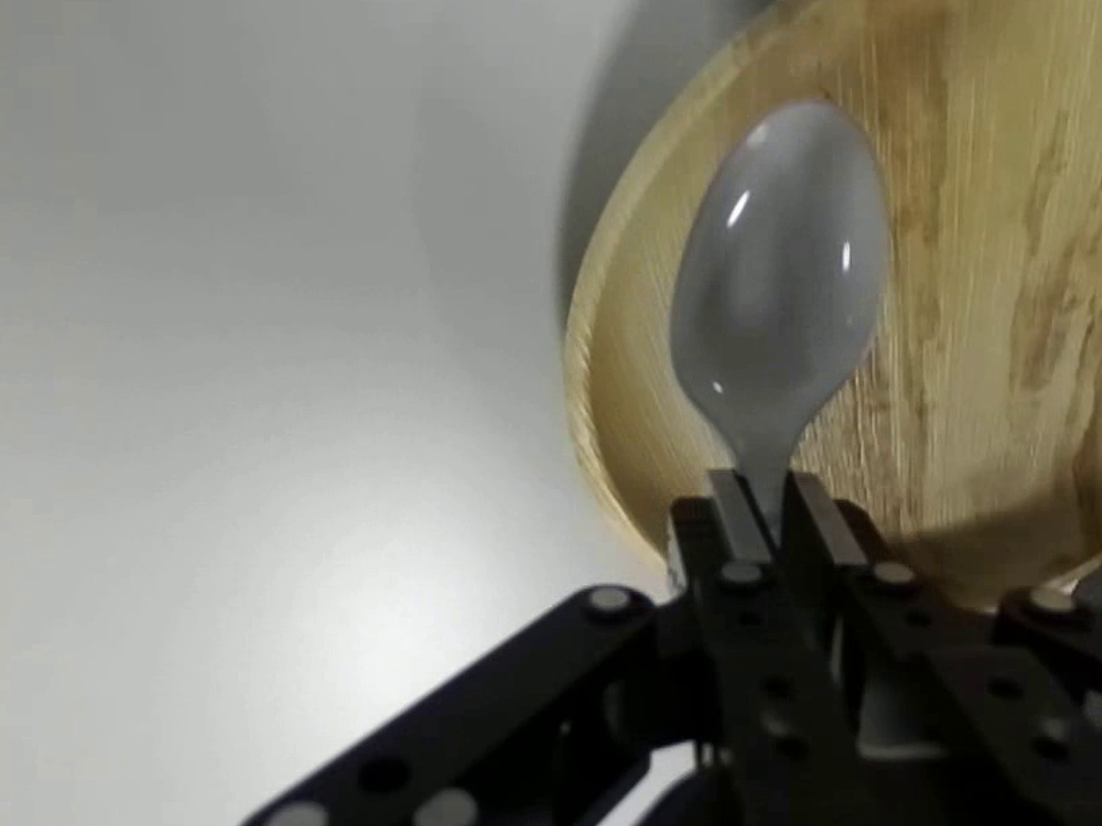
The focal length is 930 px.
<question>What width must the gripper clear to close on the white spoon?</question>
<answer>approximately 3.8 cm</answer>
<question>how long the white spoon is?</question>
<answer>approximately 5.9 cm</answer>
<question>The white spoon and the round tan wooden plate: which one is nearer to the camera?</question>
<answer>the white spoon</answer>
